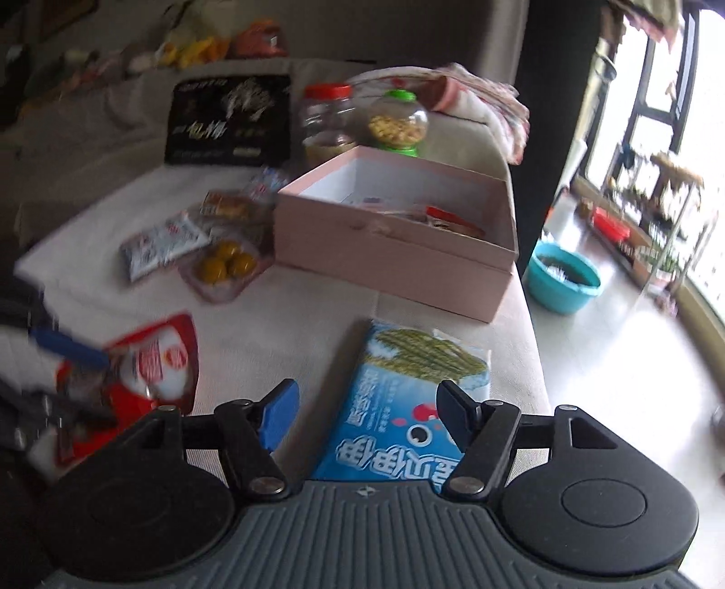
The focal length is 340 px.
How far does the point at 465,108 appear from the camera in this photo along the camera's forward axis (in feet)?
1.466

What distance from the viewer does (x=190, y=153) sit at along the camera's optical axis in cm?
49.6

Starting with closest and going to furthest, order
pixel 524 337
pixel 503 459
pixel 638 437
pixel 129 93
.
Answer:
1. pixel 503 459
2. pixel 524 337
3. pixel 638 437
4. pixel 129 93

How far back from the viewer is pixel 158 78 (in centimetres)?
93.1

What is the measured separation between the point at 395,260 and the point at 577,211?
117.18 inches

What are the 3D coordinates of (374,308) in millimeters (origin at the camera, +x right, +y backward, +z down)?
(6, -270, 2)

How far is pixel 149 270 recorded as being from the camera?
0.909 feet

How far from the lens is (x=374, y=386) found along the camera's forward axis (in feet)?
0.622

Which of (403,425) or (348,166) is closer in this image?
(403,425)

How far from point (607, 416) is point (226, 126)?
1.318 meters

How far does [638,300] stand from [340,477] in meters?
2.094

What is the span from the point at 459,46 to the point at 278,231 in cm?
118.6

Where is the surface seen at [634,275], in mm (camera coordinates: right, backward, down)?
(1719, -1670, -202)

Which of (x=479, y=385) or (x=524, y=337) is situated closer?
(x=479, y=385)

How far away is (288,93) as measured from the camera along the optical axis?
0.463m

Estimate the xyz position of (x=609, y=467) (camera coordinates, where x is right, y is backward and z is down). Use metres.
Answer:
(0.051, -0.051, 0.034)

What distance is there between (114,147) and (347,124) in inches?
42.54

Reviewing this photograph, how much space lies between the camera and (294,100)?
0.473m

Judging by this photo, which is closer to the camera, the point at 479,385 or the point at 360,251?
the point at 479,385

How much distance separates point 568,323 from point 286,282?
4.307 ft

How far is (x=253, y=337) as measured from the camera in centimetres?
23.3

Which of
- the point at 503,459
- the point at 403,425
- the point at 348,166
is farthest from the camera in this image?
the point at 348,166

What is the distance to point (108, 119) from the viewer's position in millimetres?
1005
